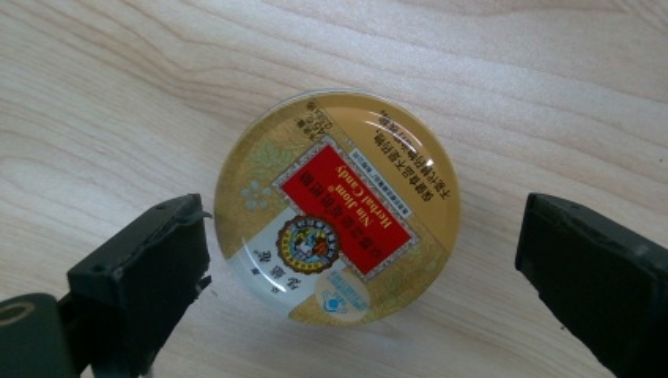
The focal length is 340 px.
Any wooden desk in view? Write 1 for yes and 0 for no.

1

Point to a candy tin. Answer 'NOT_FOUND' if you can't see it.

(337, 207)

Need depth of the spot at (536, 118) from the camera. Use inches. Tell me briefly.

Looks like 4.6 in.

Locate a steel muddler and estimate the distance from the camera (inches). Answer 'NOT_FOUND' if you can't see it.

NOT_FOUND

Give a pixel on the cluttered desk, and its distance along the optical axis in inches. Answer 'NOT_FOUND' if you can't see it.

NOT_FOUND

